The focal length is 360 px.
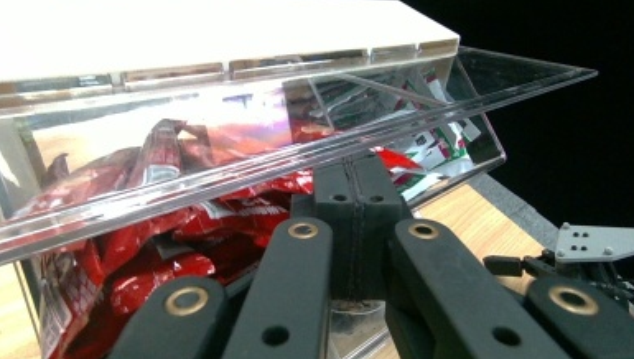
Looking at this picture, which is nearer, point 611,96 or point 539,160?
point 611,96

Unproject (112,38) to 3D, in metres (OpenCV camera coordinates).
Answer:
(-0.085, -0.058, 0.148)

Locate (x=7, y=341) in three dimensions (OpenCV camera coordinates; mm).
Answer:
(-237, 124, 273)

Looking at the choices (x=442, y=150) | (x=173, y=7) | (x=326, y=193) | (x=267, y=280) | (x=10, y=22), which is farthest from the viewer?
(x=442, y=150)

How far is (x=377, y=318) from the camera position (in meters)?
0.278

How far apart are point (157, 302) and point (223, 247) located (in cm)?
5.2

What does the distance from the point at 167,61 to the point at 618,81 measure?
1183 millimetres

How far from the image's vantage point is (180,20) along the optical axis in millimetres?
175

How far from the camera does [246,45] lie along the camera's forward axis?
0.172 meters

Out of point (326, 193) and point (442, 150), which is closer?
point (326, 193)

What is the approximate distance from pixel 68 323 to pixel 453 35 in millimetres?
270

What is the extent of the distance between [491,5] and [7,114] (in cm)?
128.0

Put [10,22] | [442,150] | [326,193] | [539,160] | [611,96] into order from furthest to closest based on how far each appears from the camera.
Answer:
[539,160]
[611,96]
[442,150]
[10,22]
[326,193]

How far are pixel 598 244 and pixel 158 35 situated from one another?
37.7 cm

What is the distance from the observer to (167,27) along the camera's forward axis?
0.166 metres

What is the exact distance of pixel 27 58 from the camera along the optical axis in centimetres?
12.6

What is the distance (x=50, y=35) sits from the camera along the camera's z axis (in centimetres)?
14.0

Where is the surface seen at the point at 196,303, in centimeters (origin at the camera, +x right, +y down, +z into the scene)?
(-2.0, 2.1, 6.0)

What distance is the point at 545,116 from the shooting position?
1.102m

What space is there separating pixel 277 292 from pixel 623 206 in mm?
1323

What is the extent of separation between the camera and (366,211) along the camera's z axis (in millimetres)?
89

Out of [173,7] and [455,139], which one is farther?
[455,139]

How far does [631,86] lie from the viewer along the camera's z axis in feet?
3.007
